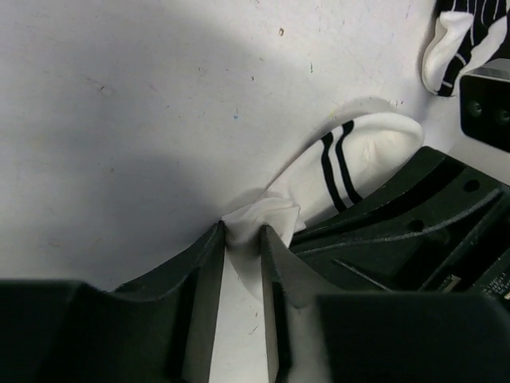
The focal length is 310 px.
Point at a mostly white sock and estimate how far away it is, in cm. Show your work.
Position in the image: (358, 155)
Edge pixels: (232, 264), (397, 115)
Size in the image = sqrt((397 - 232)**2 + (264 - 115)**2) = 222 px
Real size ~ 13.2 cm
Depth = focal length * real size / size in the image = 310 * 13.2 / 222 = 18.4 cm
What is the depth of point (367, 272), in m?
0.173
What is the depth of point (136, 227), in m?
0.124
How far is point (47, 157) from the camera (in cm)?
9.5
